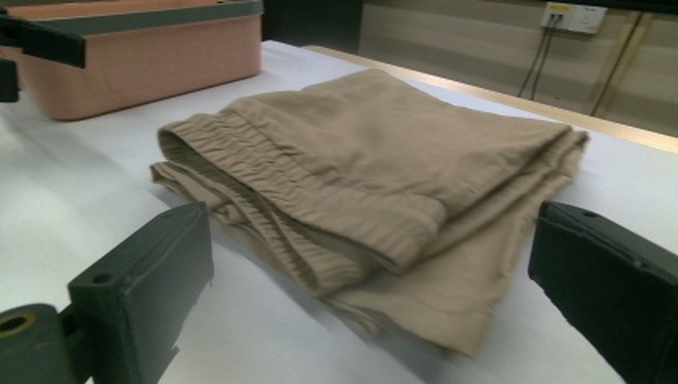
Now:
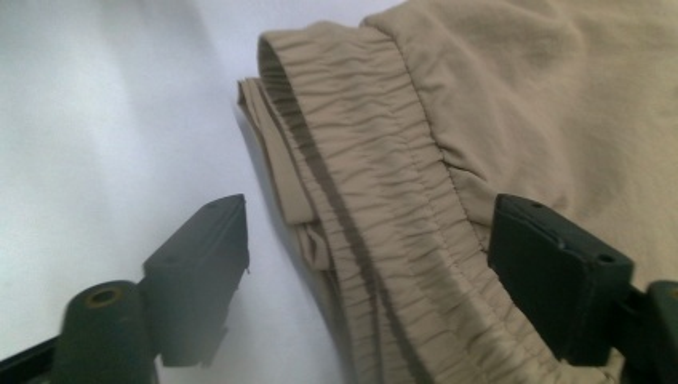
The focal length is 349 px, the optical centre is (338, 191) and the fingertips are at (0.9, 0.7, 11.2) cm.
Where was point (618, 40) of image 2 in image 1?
[363, 95]
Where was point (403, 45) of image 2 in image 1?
[242, 113]
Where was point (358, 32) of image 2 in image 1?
[214, 114]
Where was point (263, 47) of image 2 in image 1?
[162, 136]
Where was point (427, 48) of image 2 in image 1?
[254, 110]
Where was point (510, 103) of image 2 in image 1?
[319, 131]
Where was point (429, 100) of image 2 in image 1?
[265, 130]
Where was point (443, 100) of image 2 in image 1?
[273, 128]
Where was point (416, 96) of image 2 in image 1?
[257, 131]
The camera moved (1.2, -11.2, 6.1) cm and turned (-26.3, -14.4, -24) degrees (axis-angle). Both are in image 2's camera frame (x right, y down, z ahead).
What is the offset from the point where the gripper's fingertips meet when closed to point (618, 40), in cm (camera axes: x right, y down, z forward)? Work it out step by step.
Match in image 1: (363, 95)
Lens distortion: small
With the camera's turn undone = (363, 95) rotated by (26.3, 14.4, 24) degrees = (569, -81)
Shift in y = -81 − 40 = -121 px
Pixels from centre = -81 − 191 = -272 px
Depth = (focal length × move down − pixels from centre × move ahead) ÷ shift = (349 × (-11.2) − (-272) × 6.1) ÷ (-121) = (-3908.8 − (-1659.2)) ÷ (-121) = -2249.6 ÷ (-121) = 18.6 cm
Right of the camera ≈ 15.1 cm
Down from the camera ≈ -8.1 cm
Offset = (right, down, depth) − fingertips = (15.1, -8.1, 18.6) − (0.9, 0.7, 11.2) = (14.2, -8.8, 7.4) cm
If I closed now, would that point be between the fingertips? no
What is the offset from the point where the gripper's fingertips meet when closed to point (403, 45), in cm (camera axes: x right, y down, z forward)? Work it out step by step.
Match in image 1: (242, 113)
Lens distortion: small
With the camera's turn undone = (242, 113) rotated by (26.3, 14.4, 24) degrees = (406, -105)
Shift in y = -105 − 45 = -150 px
Pixels from centre = -105 − 191 = -296 px
Depth = (focal length × move down − pixels from centre × move ahead) ÷ shift = (349 × (-11.2) − (-296) × 6.1) ÷ (-150) = (-3908.8 − (-1805.6)) ÷ (-150) = -2103.2 ÷ (-150) = 14.0 cm
Right of the camera = (x − centre x) × depth ÷ focal length = (403 − 338) × 14.0 ÷ 349 = 2.6 cm
Down from the camera = (y − centre y) × depth ÷ focal length = (45 − 191) × 14.0 ÷ 349 = -5.9 cm
Offset = (right, down, depth) − fingertips = (2.6, -5.9, 14.0) − (0.9, 0.7, 11.2) = (1.7, -6.6, 2.8) cm
If I closed now, would that point be between the fingertips? no
